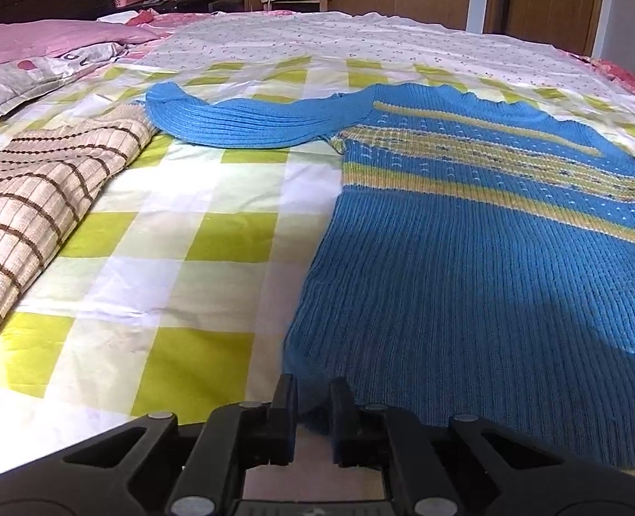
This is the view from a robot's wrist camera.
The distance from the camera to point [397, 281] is 24 cm.
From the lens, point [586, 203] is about 32 cm away.
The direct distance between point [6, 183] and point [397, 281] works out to 29 cm.
